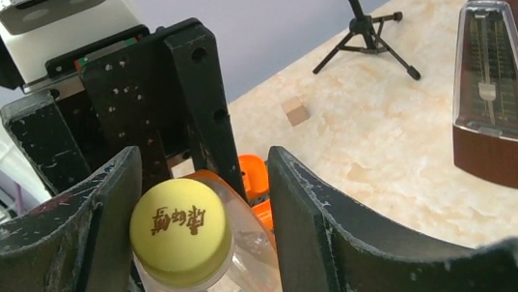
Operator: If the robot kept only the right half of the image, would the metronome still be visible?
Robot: yes
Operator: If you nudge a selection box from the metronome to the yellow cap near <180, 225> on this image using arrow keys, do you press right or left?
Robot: left
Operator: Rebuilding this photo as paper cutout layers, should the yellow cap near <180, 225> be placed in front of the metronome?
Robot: yes
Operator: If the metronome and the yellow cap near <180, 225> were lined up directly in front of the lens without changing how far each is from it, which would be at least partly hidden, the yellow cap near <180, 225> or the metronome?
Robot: the metronome
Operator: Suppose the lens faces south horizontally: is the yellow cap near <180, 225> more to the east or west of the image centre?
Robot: east
